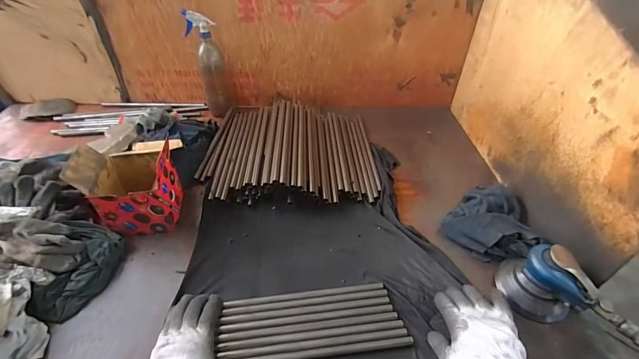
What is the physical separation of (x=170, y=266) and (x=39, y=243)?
0.221m

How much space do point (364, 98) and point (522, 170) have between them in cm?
52.6

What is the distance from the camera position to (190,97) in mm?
1060

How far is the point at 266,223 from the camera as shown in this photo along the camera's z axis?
0.703 meters

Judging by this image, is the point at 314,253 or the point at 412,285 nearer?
the point at 412,285

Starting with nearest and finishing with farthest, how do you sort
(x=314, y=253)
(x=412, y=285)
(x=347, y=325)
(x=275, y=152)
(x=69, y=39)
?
(x=347, y=325), (x=412, y=285), (x=314, y=253), (x=275, y=152), (x=69, y=39)

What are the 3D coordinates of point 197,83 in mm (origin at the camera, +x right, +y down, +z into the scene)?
(-396, -311, 1040)

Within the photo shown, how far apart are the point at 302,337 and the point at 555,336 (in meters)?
0.412

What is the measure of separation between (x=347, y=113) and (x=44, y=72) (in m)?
0.952

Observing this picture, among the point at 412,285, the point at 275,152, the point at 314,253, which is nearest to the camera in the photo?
the point at 412,285

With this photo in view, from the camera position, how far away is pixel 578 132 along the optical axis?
1.857ft

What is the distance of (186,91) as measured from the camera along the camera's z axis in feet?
3.446

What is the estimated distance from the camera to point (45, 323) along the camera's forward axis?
1.699 feet

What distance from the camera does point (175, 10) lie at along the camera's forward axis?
90.3 cm

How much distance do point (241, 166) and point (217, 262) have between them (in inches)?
9.99

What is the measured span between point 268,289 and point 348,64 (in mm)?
712

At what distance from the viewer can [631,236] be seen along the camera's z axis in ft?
1.543

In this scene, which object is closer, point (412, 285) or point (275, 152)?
point (412, 285)

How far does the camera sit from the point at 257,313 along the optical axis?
546 mm

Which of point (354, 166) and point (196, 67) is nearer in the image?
point (354, 166)

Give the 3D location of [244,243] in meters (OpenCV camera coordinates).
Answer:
(-0.156, 0.133, 0.663)

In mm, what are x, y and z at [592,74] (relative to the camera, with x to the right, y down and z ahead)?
(456, -176, 535)

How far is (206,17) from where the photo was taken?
2.879 feet
